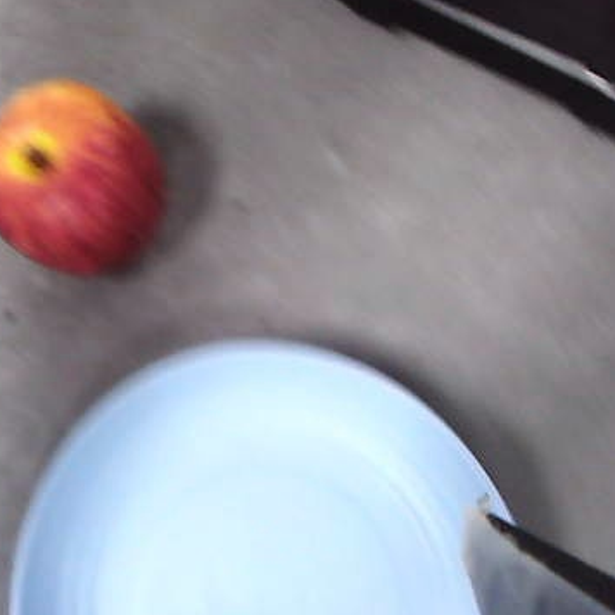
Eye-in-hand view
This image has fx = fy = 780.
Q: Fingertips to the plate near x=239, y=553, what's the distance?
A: 7.5 inches
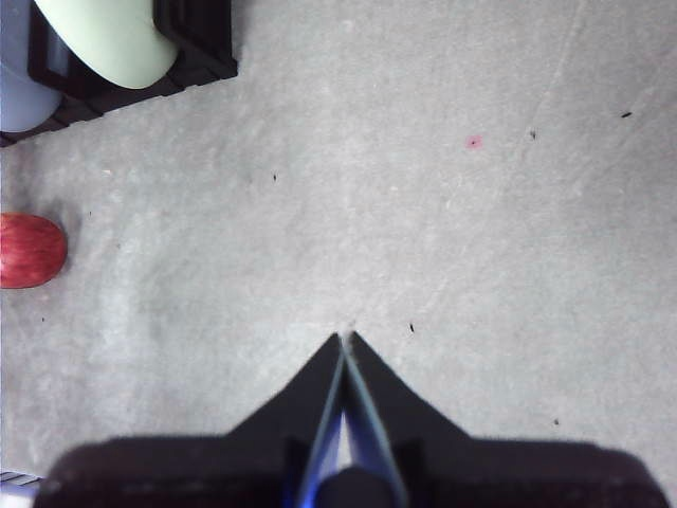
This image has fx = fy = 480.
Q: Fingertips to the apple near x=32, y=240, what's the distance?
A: 16.8 inches
